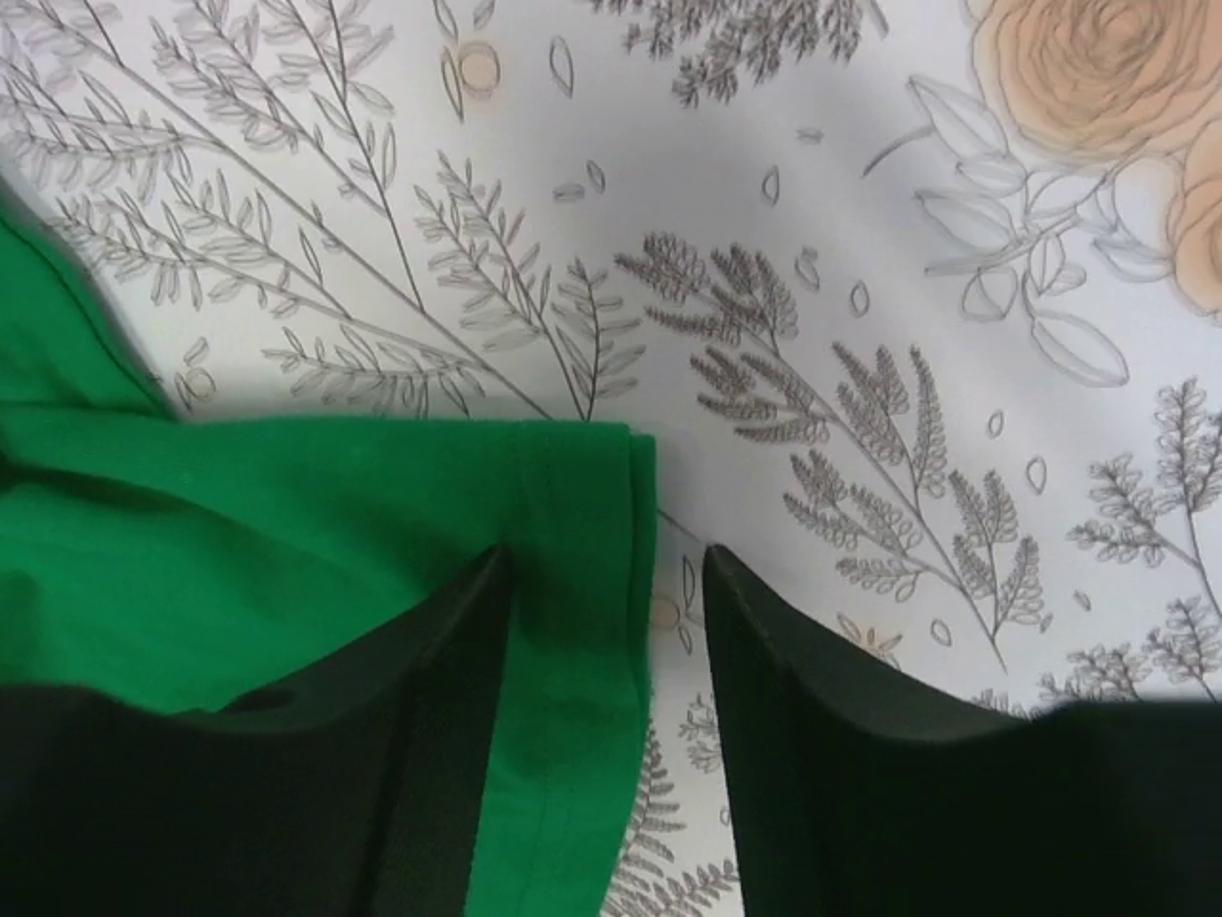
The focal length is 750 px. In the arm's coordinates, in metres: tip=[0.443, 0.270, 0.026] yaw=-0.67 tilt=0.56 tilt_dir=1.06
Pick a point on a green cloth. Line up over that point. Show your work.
Green cloth: at (188, 562)
Going straight down, the gripper lands at: (604, 563)
Offset right in the picture ~ -0.082 m
Offset up in the picture ~ 0.001 m
Picture right, in the arm's axes = (cos(yaw), sin(yaw)) = (cos(-0.67), sin(-0.67)) = (0.784, -0.621)
Picture up, in the arm's axes = (-sin(yaw), cos(yaw)) = (0.621, 0.784)
Move = offset right * picture right + offset up * picture up = -0.082 * (0.784, -0.621) + 0.001 * (0.621, 0.784) = (-0.064, 0.052) m
Goal = tip + move = (0.443, 0.270) + (-0.064, 0.052) = (0.379, 0.322) m
Distance to move = sqrt((-0.064)**2 + 0.052**2) = 0.082 m
Lined up before the move (within 0.02 m)? 0.082 >= 0.02, so no
